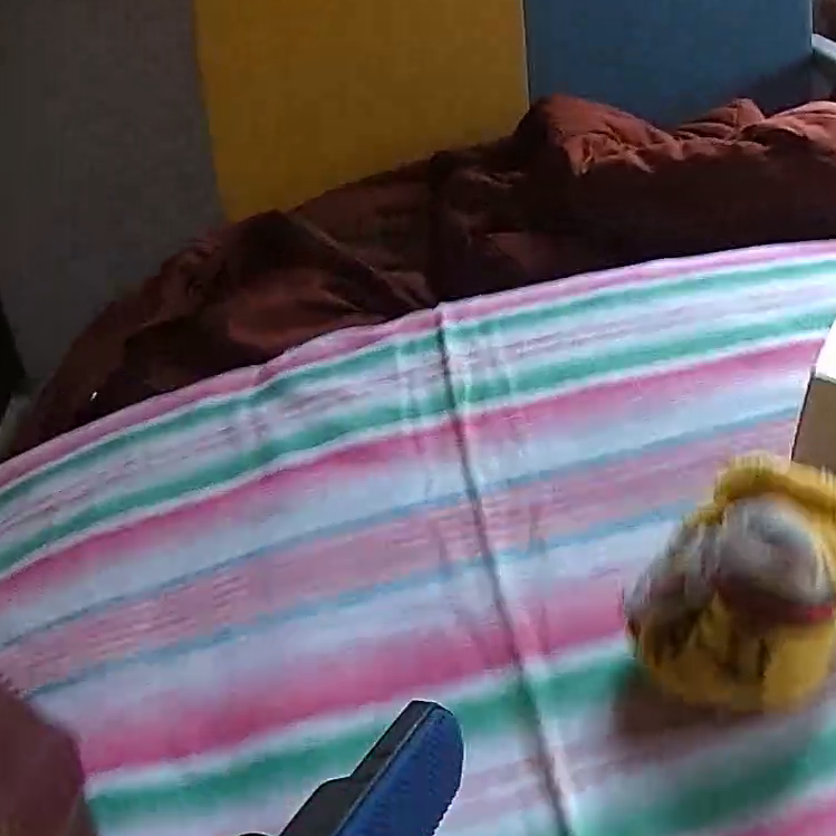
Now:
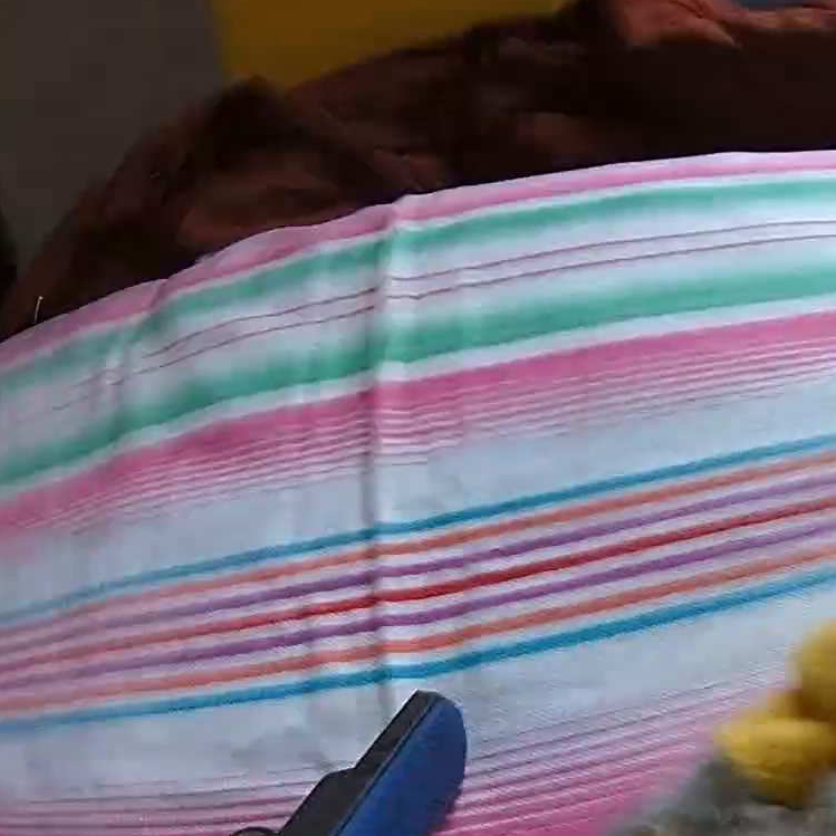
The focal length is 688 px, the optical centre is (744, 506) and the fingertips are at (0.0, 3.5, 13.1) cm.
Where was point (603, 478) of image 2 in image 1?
[604, 453]
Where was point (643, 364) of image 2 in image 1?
[619, 396]
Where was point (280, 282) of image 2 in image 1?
[370, 361]
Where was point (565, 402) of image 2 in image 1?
[575, 419]
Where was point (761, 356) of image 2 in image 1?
[687, 385]
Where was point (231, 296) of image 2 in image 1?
[333, 371]
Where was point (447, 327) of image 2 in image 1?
[497, 383]
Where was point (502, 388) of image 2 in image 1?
[537, 415]
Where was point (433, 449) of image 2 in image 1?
[502, 450]
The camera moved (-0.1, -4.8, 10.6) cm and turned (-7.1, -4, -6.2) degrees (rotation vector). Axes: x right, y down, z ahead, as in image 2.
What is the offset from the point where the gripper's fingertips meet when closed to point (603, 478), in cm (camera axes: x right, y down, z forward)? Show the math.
Match in image 1: (604, 453)
Lens distortion: small
Corrected for the turn = (604, 453) rotated by (7.1, 4, 6.2) degrees = (662, 355)
Disparity in y = 355 - 478 = -123 px
Pixels from centre = 355 - 506 = -151 px
Depth = (focal length * move down - pixels from centre * move ahead) / disparity = (688 * (-4.8) - (-151) * 10.6) / (-123) = (-3302.4 - (-1600.6)) / (-123) = -1701.8 / (-123) = 13.8 cm
Right of the camera = (x - centre x) * depth / focal length = (603 - 744) * 13.8 / 688 = -2.8 cm
Down from the camera = (y - centre y) * depth / focal length = (478 - 506) * 13.8 / 688 = -0.6 cm
Offset = (right, down, depth) - fingertips = (-2.8, -0.6, 13.8) - (0.0, 3.5, 13.1) = (-2.8, -4.1, 0.7) cm
Between the fingers? no
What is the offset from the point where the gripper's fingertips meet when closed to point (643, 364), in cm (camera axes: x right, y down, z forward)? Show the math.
Match in image 1: (619, 396)
Lens distortion: small
Corrected for the turn = (619, 396) rotated by (7.1, 4, 6.2) degrees = (683, 297)
Disparity in y = 297 - 364 = -67 px
Pixels from centre = 297 - 506 = -209 px
Depth = (focal length * move down - pixels from centre * move ahead) / disparity = (688 * (-4.8) - (-209) * 10.6) / (-67) = (-3302.4 - (-2215.4)) / (-67) = -1087 / (-67) = 16.2 cm
Right of the camera = (x - centre x) * depth / focal length = (643 - 744) * 16.2 / 688 = -2.4 cm
Down from the camera = (y - centre y) * depth / focal length = (364 - 506) * 16.2 / 688 = -3.3 cm
Offset = (right, down, depth) - fingertips = (-2.4, -3.3, 16.2) - (0.0, 3.5, 13.1) = (-2.4, -6.8, 3.1) cm
Between the fingers? no
